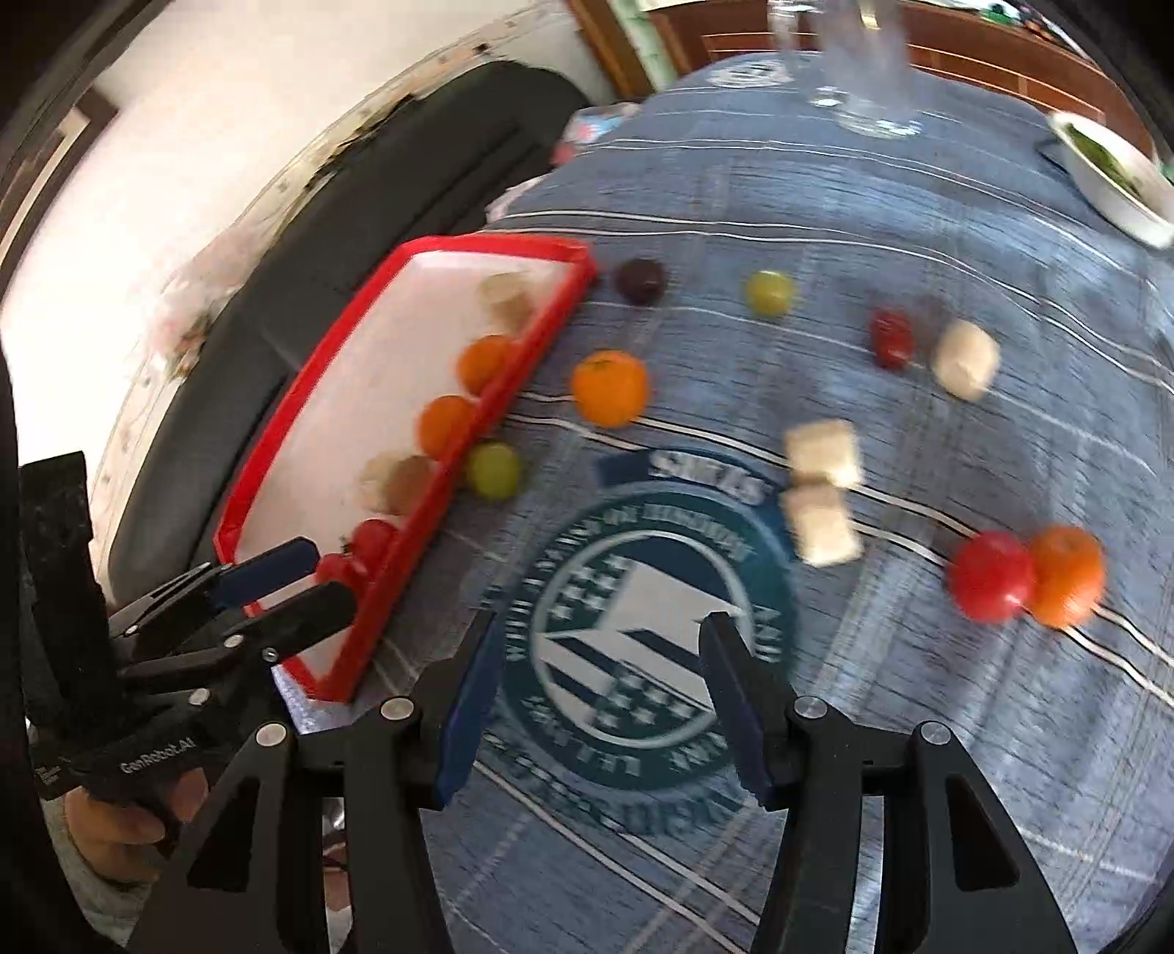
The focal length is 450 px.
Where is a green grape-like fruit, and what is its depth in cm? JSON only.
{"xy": [495, 465], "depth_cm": 20.7}
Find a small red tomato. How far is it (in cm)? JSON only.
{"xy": [894, 346], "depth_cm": 15.1}
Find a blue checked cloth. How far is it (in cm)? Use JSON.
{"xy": [601, 823], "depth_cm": 14.1}
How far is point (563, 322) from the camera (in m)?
0.240
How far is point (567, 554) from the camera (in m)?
0.192
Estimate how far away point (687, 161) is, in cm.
28.4
